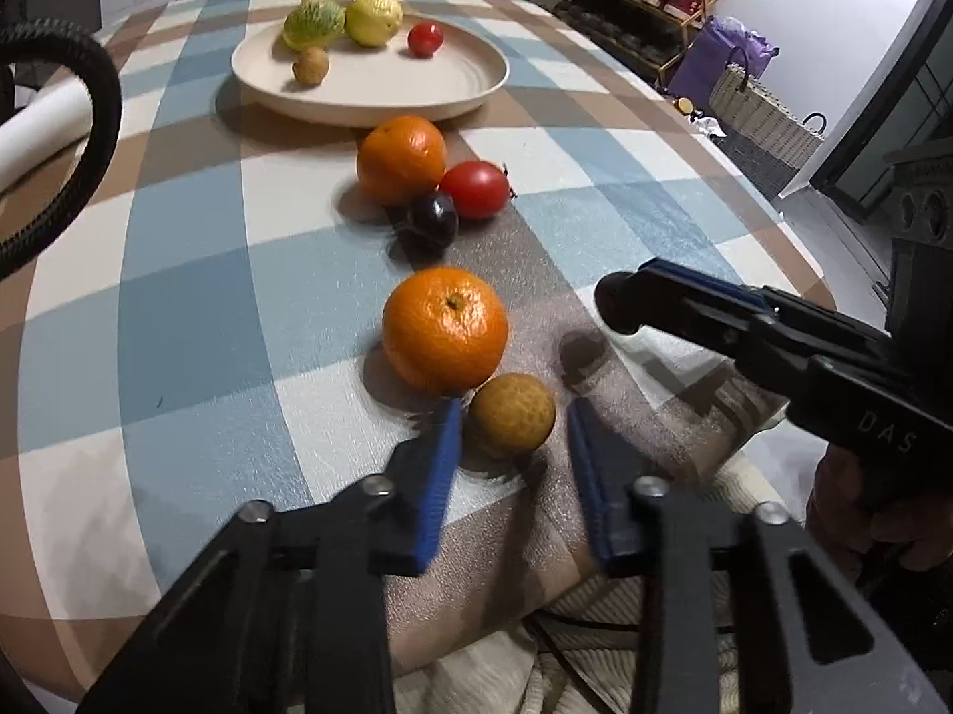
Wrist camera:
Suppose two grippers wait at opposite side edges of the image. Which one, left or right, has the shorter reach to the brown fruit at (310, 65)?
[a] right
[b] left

b

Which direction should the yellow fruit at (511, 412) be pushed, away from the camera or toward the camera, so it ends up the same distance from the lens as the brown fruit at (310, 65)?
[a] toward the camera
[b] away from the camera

b

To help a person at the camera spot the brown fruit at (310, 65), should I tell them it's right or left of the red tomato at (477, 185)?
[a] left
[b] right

a

